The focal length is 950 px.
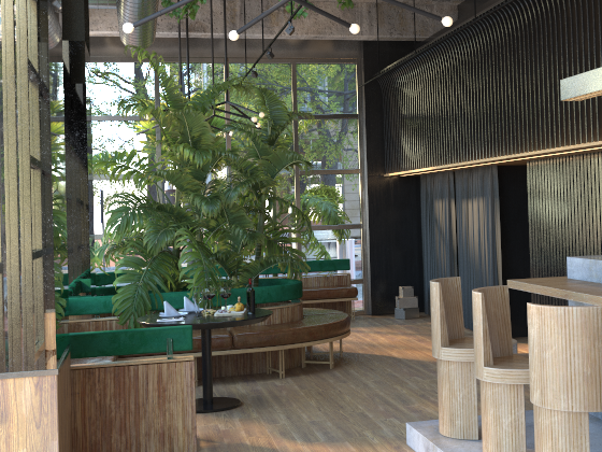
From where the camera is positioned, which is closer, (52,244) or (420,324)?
(52,244)

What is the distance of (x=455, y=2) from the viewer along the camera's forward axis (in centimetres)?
1327

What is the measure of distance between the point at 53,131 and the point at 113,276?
7.71 m

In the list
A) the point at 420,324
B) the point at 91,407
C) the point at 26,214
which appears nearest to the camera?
the point at 26,214

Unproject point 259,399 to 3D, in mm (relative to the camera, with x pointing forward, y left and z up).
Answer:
(8262, 335, -1466)

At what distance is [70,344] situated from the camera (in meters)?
6.43

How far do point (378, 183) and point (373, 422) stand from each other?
7.14 meters

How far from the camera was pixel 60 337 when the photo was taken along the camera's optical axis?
5777 millimetres

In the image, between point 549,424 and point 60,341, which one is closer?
point 549,424

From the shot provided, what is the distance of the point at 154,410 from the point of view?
21.4 feet

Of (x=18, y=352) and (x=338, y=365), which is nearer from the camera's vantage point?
(x=18, y=352)

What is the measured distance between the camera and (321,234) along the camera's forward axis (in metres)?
14.1

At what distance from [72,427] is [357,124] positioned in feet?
27.9

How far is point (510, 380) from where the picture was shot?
5036 millimetres

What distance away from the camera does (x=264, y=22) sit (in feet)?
42.7

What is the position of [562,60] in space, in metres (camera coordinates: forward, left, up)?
(7.88, -2.22, 1.40)

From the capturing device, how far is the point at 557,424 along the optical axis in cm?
438

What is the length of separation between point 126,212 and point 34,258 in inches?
184

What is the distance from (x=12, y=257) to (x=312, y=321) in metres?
4.66

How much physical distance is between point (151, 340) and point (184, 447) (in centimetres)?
74

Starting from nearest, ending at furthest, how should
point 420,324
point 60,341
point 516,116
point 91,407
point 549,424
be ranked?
point 549,424 < point 60,341 < point 91,407 < point 516,116 < point 420,324

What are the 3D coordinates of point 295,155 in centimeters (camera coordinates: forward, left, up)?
(981, 6, 72)

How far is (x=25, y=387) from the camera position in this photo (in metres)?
5.42
